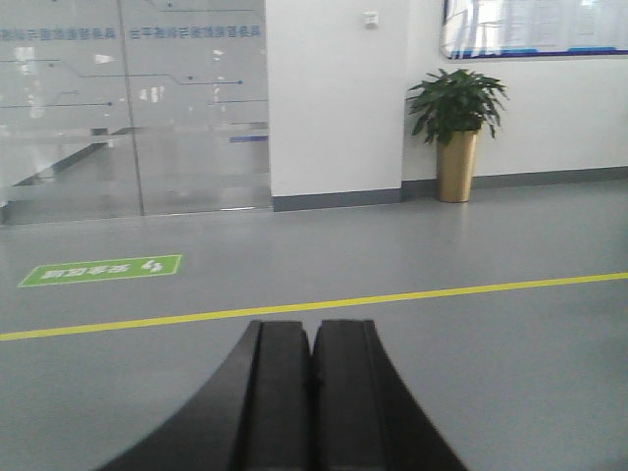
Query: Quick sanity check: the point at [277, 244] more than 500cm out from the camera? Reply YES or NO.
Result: NO
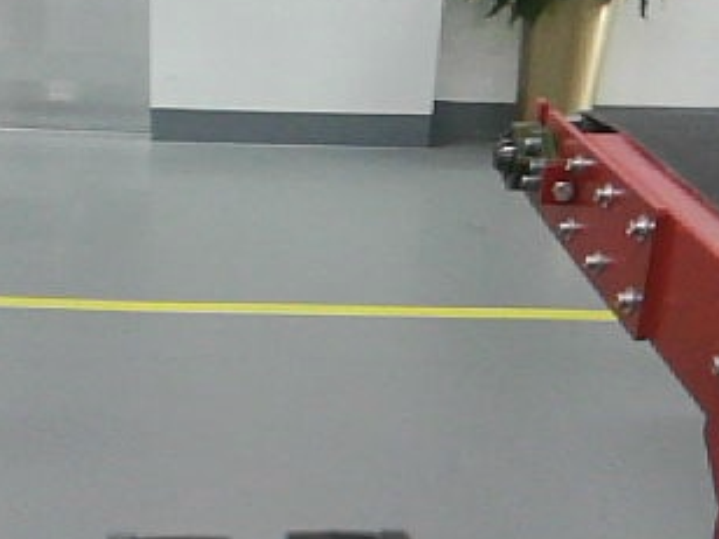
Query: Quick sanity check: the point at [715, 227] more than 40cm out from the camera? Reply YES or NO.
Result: YES
